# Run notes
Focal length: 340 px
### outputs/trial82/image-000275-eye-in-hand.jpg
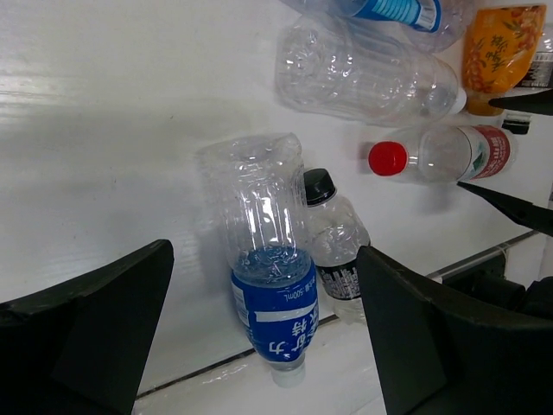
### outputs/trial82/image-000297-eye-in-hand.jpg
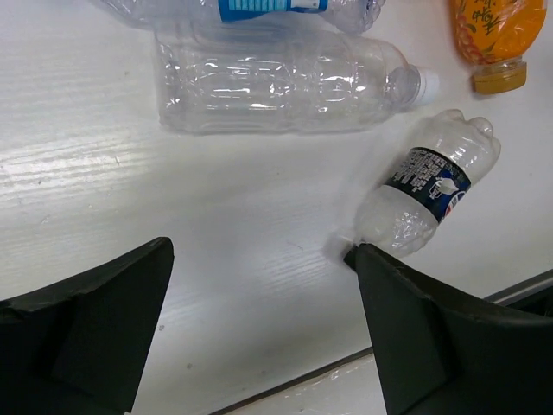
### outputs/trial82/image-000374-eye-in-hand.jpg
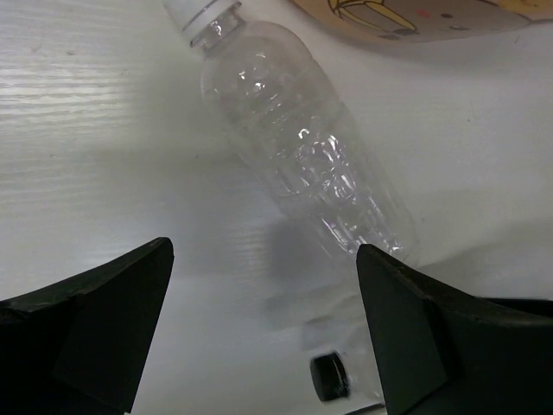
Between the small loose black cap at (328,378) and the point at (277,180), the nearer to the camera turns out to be the point at (277,180).
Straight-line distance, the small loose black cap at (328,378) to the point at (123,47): 284 millimeters.
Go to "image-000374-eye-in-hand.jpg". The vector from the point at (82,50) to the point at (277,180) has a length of 132 millimeters.
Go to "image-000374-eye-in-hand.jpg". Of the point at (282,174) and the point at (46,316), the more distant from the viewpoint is the point at (282,174).
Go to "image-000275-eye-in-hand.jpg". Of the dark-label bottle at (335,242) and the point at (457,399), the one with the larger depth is the dark-label bottle at (335,242).
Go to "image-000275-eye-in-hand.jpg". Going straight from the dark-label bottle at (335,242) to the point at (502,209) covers 187 millimeters.
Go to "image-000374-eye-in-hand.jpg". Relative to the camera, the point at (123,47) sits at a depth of 182 millimeters.
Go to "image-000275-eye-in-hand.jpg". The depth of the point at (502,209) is 331 millimeters.
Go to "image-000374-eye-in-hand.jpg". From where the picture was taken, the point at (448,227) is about 302 millimeters away.
